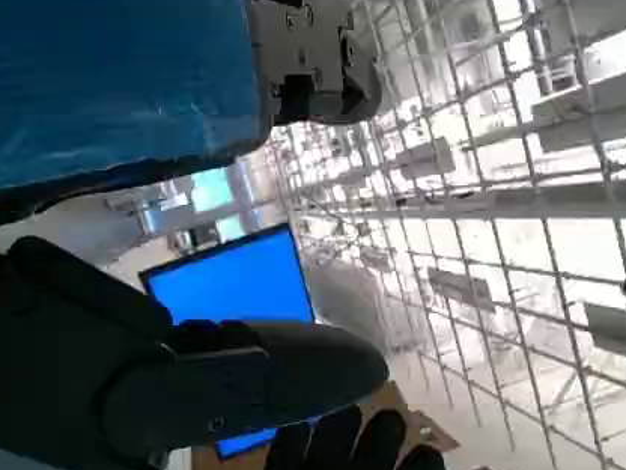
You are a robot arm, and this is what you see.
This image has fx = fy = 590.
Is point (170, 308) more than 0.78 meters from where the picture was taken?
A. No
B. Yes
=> B
